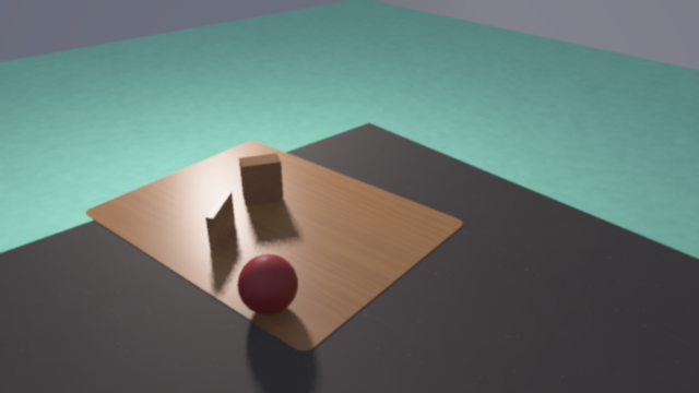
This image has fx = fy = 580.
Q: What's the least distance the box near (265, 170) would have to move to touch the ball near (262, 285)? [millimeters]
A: around 223 mm
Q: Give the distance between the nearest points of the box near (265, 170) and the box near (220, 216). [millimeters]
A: around 50 mm
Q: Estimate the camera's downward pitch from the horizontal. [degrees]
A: around 30°
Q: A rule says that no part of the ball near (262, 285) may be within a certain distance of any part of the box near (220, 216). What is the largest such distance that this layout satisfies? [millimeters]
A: around 116 mm
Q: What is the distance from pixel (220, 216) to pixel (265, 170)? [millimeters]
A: around 128 mm
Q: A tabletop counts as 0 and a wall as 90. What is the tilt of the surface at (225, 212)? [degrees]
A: around 89°
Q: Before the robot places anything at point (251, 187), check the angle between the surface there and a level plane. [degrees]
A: around 90°
